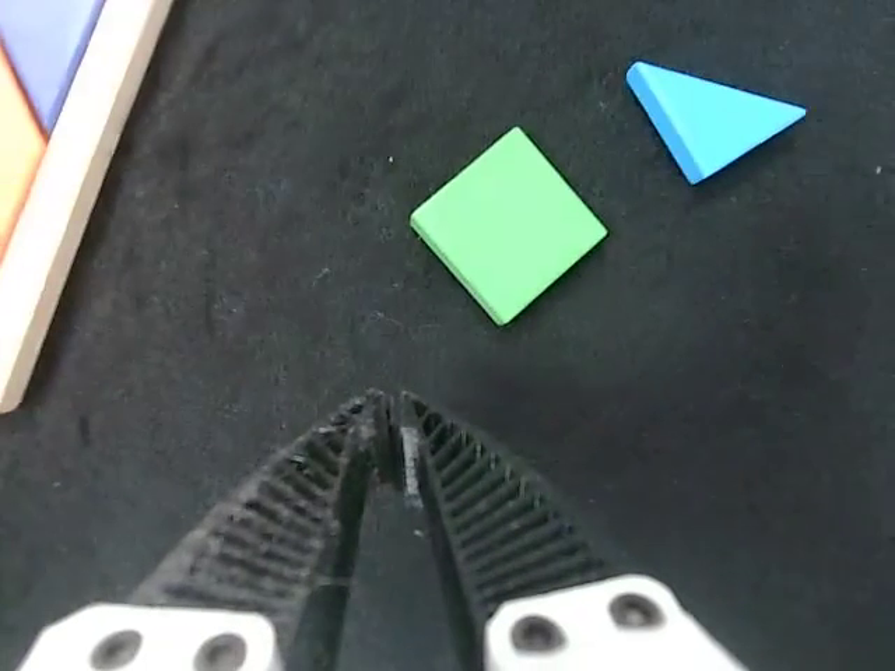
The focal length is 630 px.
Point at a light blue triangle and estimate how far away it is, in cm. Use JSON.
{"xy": [713, 118], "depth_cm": 16.3}
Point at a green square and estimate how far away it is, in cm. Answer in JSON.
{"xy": [509, 224], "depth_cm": 15.5}
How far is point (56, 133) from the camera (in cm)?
15.1
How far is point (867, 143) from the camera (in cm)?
17.5
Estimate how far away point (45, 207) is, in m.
0.15
